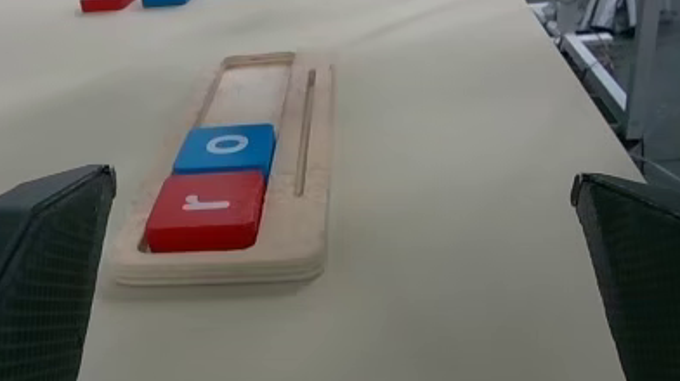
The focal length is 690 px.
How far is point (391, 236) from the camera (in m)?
0.194
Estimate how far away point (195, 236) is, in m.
0.187
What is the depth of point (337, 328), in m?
0.162
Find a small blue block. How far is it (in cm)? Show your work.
Pixel: (245, 146)
Edges: (181, 147), (273, 150)
Apparent size = sqrt((273 - 181)**2 + (150 - 147)**2) = 92 px
Actual size ~ 3.2 cm
Distance = focal length * actual size / apparent size = 690 * 3.2 / 92 = 24.0 cm
